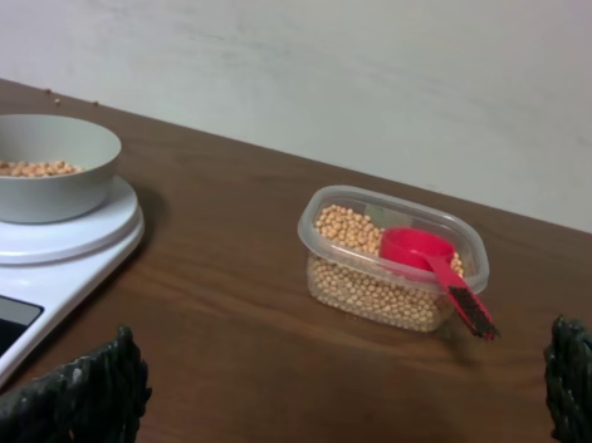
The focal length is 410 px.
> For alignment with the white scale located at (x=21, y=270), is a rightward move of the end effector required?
no
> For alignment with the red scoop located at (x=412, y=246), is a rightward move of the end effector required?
yes
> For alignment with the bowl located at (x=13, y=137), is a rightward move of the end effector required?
no
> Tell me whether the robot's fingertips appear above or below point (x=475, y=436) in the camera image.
above
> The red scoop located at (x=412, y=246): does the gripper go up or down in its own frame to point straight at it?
down
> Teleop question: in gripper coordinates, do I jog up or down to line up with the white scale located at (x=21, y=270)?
down
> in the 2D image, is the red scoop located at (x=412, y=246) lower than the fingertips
no
